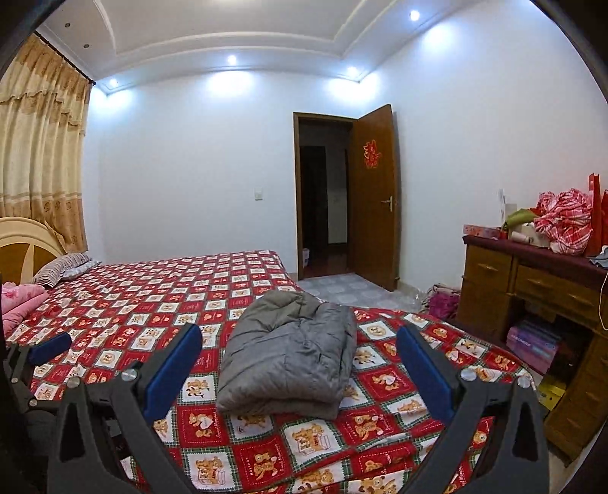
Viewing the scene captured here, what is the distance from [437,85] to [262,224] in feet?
7.32

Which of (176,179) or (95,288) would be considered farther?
(176,179)

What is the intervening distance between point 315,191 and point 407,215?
153.4cm

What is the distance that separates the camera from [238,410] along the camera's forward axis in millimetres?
301

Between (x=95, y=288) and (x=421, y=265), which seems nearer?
(x=95, y=288)

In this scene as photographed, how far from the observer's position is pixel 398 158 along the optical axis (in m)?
2.02

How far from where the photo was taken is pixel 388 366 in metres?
0.40

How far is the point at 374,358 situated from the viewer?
0.43 m

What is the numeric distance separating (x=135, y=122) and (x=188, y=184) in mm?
1083

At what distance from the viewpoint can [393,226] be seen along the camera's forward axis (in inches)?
86.30

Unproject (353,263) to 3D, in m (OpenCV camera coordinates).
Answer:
(0.761, 0.071, 3.055)

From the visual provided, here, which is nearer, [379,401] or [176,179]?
[379,401]

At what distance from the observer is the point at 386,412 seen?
288 mm

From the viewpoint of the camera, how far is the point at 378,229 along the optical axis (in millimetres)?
2445

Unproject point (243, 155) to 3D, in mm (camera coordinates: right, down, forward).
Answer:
(-562, -1094, 2301)

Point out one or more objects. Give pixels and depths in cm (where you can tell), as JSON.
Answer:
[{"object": "open door", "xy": [374, 198], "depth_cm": 241.6}, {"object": "wooden dresser", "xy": [532, 304]}]

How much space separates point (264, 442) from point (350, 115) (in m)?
3.15

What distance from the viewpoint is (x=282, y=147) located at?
2.40 m
